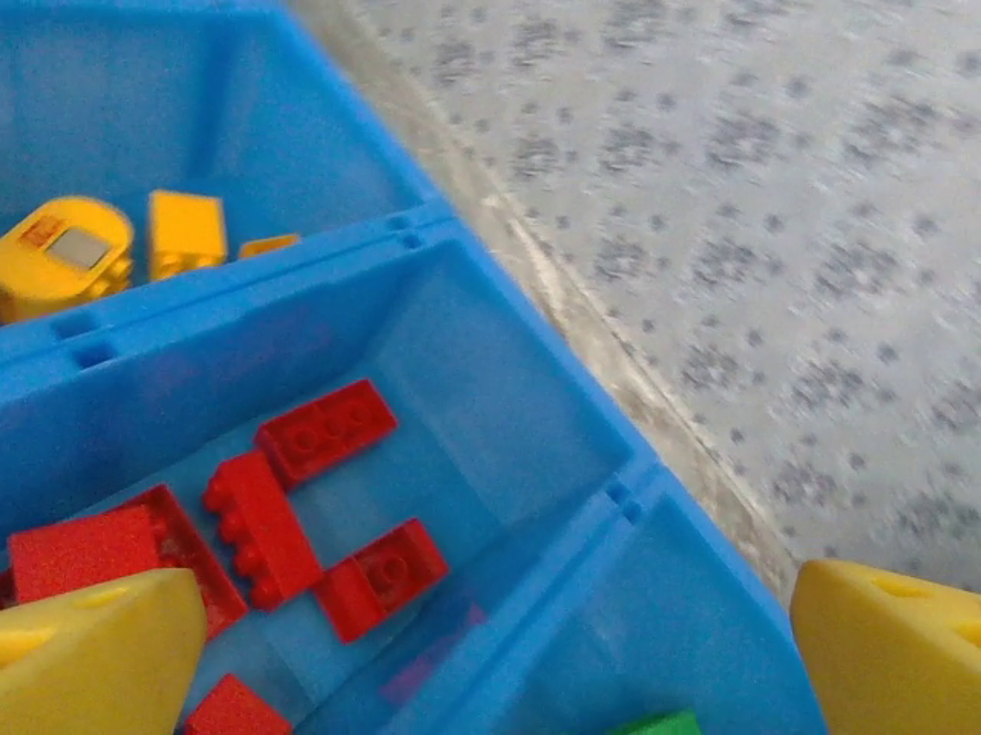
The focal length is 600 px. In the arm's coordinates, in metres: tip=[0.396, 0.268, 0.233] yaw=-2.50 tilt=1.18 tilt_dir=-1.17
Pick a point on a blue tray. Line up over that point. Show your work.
Blue tray: at (526, 489)
Spot straight below the gripper: below the image
Offset right in the image ≈ 0.109 m
Offset up in the image ≈ 0.118 m
Image right, in the arm's axes = (cos(yaw), sin(yaw)) = (cos(-2.50), sin(-2.50)) = (-0.801, -0.598)
Image up, in the arm's axes = (-sin(yaw), cos(yaw)) = (0.598, -0.801)
Move = offset right · image right + offset up · image up = 0.109 · (-0.801, -0.598) + 0.118 · (0.598, -0.801) = (-0.017, -0.160) m
Target = tip + move = (0.396, 0.268) + (-0.017, -0.160) = (0.379, 0.108) m
Distance to move = √((-0.017)² + (-0.160)²) = 0.161 m
Lined up to begin with (within 0.02 m)? 0.161 ≥ 0.02, so no
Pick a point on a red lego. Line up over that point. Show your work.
Red lego: at (362, 590)
Spot straight below the gripper: below the image
Offset right in the image ≈ 0.034 m
Offset up in the image ≈ 0.058 m
Image right, in the arm's axes = (cos(yaw), sin(yaw)) = (cos(-2.50), sin(-2.50)) = (-0.801, -0.598)
Image up, in the arm's axes = (-sin(yaw), cos(yaw)) = (0.598, -0.801)
Move = offset right · image right + offset up · image up = 0.034 · (-0.801, -0.598) + 0.058 · (0.598, -0.801) = (0.007, -0.067) m
Target = tip + move = (0.396, 0.268) + (0.007, -0.067) = (0.403, 0.201) m
Distance to move = √(0.007² + (-0.067)²) = 0.067 m
Lined up to begin with (within 0.02 m)? 0.067 ≥ 0.02, so no
